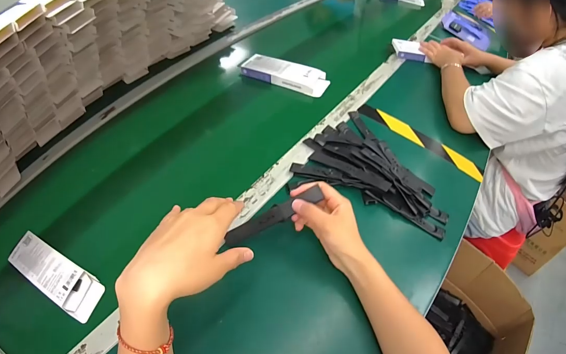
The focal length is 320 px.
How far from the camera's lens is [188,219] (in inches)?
10.59

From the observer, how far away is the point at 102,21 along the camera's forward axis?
581mm

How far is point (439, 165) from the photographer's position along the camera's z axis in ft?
1.859

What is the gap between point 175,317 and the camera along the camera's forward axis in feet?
1.256

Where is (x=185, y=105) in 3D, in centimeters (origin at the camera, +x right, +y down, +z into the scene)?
(-23.6, -17.8, 74.3)

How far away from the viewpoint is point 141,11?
66.4 cm

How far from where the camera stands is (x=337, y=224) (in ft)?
1.267

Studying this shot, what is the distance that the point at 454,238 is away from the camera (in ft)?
1.532

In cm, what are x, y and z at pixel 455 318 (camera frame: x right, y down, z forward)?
(60.1, 46.5, 89.2)

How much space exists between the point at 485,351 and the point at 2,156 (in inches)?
58.22

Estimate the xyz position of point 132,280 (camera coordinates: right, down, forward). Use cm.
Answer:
(-11.3, 7.9, 21.4)

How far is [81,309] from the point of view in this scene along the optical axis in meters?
0.373

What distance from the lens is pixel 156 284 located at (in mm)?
213

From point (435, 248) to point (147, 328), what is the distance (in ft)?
1.400

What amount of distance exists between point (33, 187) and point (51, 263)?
239 mm
